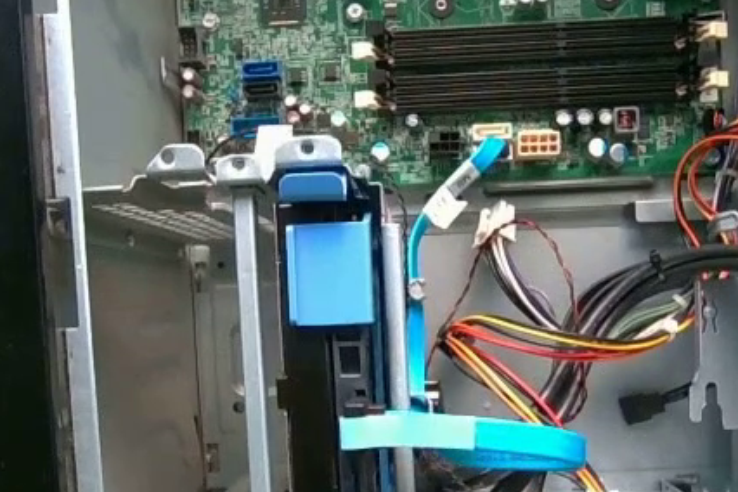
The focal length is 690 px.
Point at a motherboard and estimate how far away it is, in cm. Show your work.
Position in the image: (414, 38)
Opposite edges: (181, 54), (714, 54)
Apparent size = 714 - 181 = 533 px
Actual size ≈ 23.1 cm
Depth = focal length × actual size / apparent size = 690 × 23.1 / 533 = 29.9 cm
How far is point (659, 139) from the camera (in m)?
0.306
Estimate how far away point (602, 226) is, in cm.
32.1
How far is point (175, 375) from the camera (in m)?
0.297
